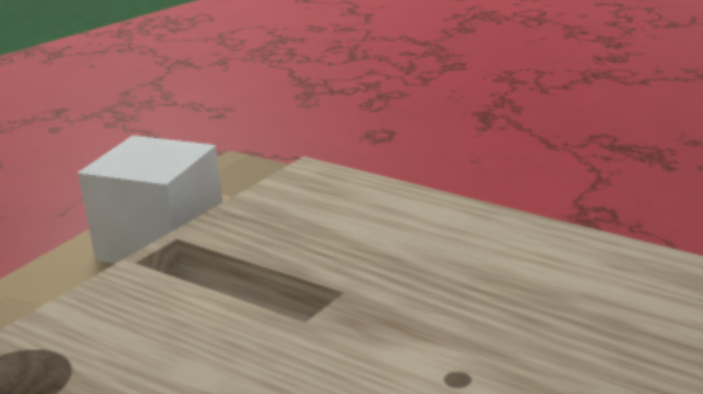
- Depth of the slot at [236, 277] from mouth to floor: 0.4 in
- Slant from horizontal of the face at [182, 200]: 90°
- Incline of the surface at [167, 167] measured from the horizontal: 0°
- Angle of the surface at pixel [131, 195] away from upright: 0°
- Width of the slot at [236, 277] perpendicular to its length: 0.7 in
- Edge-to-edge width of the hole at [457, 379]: 0.3 in
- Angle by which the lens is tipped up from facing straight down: 64°
